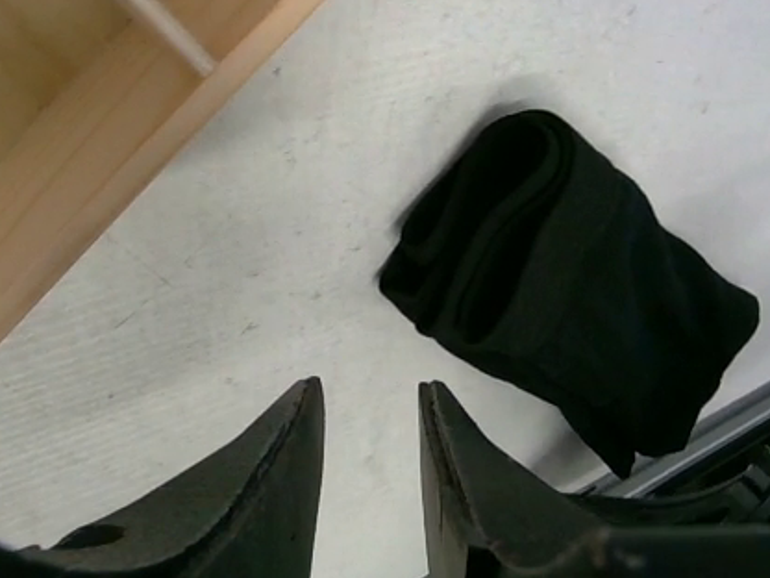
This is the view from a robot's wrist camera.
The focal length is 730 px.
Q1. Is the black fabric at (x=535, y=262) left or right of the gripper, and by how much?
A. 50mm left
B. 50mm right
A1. B. 50mm right

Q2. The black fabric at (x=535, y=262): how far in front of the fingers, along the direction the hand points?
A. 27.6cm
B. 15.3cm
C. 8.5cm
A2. C. 8.5cm

